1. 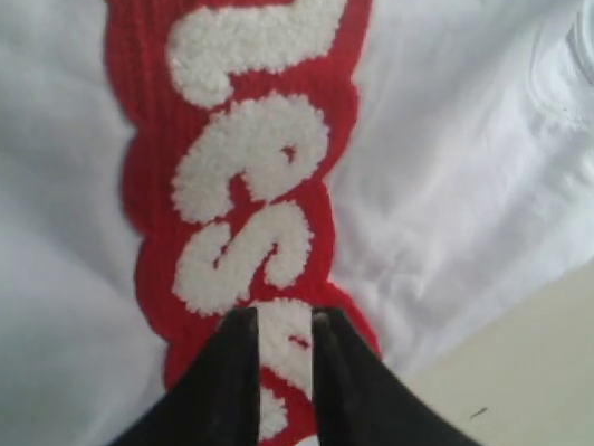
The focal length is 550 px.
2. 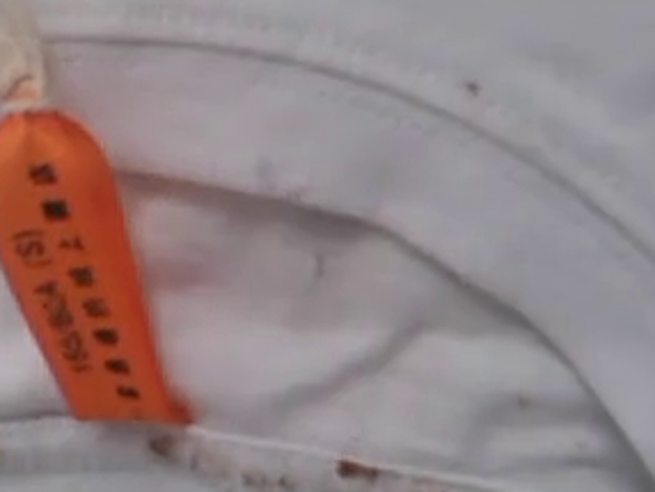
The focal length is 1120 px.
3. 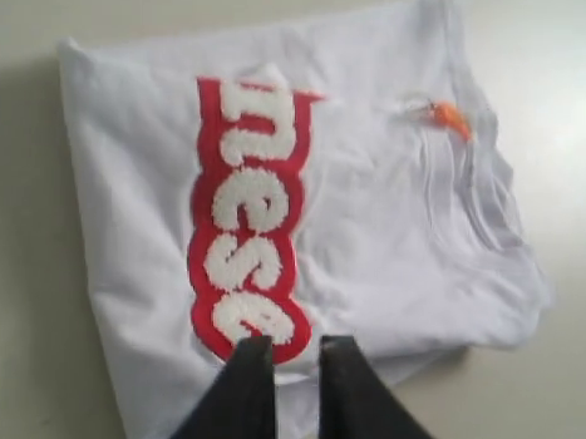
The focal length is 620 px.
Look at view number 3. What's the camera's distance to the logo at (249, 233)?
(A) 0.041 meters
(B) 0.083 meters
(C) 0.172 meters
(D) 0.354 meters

D

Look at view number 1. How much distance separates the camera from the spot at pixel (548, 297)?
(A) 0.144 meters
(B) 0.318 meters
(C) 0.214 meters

B

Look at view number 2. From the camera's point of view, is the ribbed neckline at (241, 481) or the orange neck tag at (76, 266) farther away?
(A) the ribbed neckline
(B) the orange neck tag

A

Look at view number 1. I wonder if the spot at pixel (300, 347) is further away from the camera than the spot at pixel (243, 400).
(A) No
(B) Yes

B

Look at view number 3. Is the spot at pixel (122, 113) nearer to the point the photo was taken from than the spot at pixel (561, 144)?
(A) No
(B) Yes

B

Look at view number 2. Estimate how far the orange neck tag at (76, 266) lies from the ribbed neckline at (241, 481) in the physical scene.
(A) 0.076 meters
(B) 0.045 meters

B

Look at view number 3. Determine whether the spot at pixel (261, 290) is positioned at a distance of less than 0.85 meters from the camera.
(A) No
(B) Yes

B

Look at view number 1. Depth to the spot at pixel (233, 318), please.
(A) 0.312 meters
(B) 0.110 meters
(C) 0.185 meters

B

